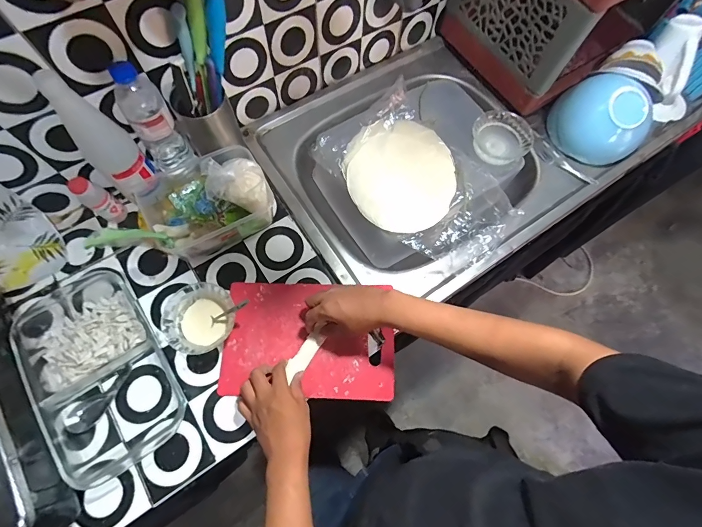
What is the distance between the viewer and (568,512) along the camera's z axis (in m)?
0.251

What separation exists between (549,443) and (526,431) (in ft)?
0.266

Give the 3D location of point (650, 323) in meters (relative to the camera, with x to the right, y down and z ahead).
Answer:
(1.279, 0.257, 1.499)

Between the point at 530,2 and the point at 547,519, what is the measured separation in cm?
74.7

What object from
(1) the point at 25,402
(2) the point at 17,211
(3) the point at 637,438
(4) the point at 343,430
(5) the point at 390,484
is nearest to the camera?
(3) the point at 637,438

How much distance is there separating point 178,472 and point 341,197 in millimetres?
523

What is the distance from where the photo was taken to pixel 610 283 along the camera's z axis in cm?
154.7

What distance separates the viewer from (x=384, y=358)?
56.3 centimetres

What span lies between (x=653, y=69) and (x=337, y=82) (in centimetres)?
61.7

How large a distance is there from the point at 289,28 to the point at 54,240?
56.3 centimetres

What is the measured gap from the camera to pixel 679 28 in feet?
2.227

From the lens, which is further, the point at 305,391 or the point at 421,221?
the point at 421,221

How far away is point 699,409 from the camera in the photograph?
25.4 cm

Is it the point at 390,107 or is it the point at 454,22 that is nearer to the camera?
the point at 390,107

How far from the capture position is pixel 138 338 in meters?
0.566

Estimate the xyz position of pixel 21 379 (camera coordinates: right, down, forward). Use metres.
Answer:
(-0.480, 0.169, 0.512)

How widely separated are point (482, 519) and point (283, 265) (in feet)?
1.522

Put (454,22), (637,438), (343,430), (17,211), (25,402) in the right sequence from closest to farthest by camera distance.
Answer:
1. (637,438)
2. (25,402)
3. (17,211)
4. (454,22)
5. (343,430)

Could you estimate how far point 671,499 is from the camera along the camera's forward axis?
0.211 meters

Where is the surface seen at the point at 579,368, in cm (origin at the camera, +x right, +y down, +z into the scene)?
(23.4, 10.7, 36.1)

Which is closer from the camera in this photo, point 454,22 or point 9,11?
point 9,11

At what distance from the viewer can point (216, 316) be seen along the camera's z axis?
1.917 feet

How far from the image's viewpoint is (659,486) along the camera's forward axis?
224mm
